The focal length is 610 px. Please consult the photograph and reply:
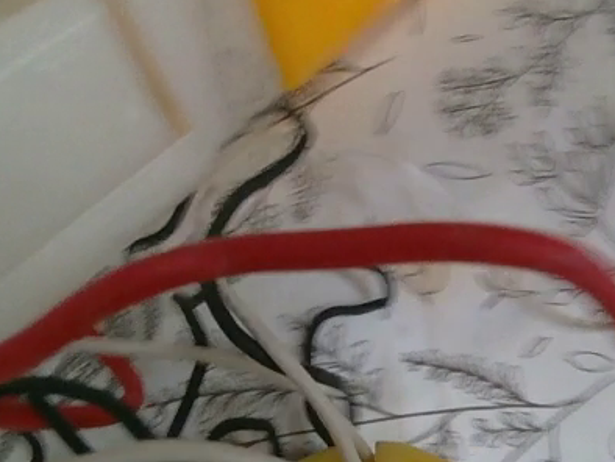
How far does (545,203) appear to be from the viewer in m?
0.13

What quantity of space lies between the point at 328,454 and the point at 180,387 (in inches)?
1.13

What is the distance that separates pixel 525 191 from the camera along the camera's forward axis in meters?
0.13

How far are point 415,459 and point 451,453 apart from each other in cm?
2.8

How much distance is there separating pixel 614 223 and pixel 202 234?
89 millimetres

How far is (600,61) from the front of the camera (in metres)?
0.14

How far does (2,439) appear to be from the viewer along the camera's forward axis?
0.306 feet

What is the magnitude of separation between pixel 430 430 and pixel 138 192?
0.219 ft

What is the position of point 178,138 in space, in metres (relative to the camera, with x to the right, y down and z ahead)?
(-0.016, -0.011, 0.076)

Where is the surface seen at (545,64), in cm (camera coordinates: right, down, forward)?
(5.5, -3.8, 13.8)

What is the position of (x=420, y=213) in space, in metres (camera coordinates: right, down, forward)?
(0.023, -0.004, 0.120)

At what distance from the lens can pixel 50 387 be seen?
9.3 cm

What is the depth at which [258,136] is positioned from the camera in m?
0.12

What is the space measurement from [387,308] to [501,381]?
0.03m

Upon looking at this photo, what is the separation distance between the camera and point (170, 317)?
0.10 metres

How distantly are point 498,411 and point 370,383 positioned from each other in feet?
0.09

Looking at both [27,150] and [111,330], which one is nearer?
[27,150]

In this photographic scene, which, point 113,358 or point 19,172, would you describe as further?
point 113,358

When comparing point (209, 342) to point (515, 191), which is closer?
point (209, 342)

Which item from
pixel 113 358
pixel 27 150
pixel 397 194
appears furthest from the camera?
pixel 397 194

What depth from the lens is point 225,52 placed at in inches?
2.96

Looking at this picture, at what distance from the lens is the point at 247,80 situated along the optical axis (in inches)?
3.11

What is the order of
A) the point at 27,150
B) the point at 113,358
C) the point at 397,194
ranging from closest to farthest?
1. the point at 27,150
2. the point at 113,358
3. the point at 397,194
